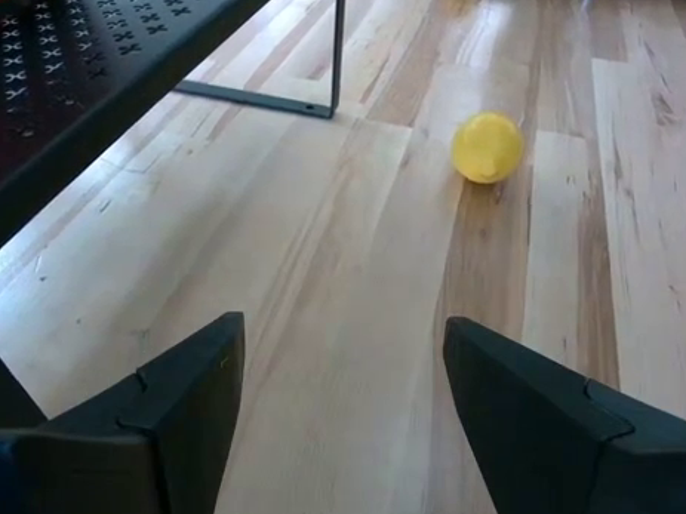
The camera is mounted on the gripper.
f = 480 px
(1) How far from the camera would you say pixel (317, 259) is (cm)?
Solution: 27.9 centimeters or so.
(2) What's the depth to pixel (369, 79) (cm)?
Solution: Close to 42.5 centimeters.
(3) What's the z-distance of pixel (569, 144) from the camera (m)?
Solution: The camera is 0.366 meters from pixel (569, 144).
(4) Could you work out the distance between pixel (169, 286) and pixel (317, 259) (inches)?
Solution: Just about 3.3 inches.
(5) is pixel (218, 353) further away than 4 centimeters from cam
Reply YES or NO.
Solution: YES.
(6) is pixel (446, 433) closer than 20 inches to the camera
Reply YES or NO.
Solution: YES.
